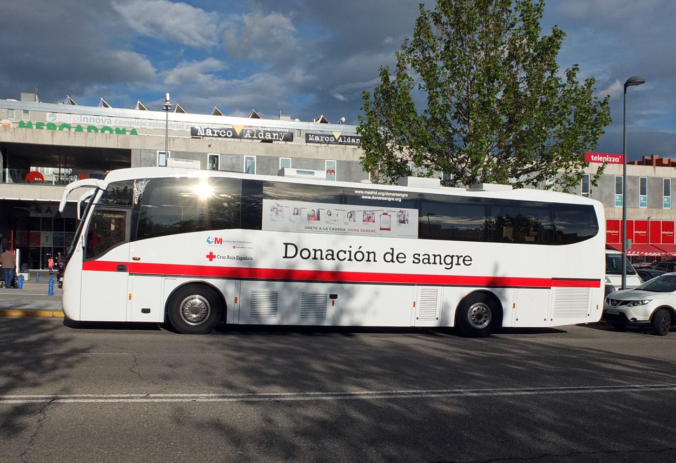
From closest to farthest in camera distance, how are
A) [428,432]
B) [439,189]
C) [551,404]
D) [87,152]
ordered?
[428,432] < [551,404] < [439,189] < [87,152]

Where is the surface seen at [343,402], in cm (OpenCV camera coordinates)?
(6, 192, 627)

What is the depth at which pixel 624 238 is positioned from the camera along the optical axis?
21.0 m

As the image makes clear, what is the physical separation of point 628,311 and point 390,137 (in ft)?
31.7

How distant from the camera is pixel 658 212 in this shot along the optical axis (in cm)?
4500

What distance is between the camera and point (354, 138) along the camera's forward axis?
43250 millimetres

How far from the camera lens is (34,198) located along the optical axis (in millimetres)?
30672

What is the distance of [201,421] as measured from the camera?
537 centimetres

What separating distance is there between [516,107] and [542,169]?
2.43 meters

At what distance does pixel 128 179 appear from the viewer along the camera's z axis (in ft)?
37.3

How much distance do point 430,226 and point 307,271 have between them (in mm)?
3011

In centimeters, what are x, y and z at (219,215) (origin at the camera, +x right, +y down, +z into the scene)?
(-247, -34, 1164)

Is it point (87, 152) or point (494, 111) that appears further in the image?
point (87, 152)

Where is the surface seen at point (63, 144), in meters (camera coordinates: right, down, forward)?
(-15.67, -4.99, 31.91)

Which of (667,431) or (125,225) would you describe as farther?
(125,225)

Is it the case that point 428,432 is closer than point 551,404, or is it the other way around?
point 428,432

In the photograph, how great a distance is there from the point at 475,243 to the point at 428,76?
27.7 ft

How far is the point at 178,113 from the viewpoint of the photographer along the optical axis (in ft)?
199

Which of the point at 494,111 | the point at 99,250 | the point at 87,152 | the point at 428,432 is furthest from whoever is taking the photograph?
the point at 87,152

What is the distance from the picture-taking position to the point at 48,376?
22.8 feet

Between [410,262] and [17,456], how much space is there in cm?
920

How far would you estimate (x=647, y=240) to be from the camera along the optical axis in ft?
147

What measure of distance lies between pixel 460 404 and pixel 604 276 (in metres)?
8.88
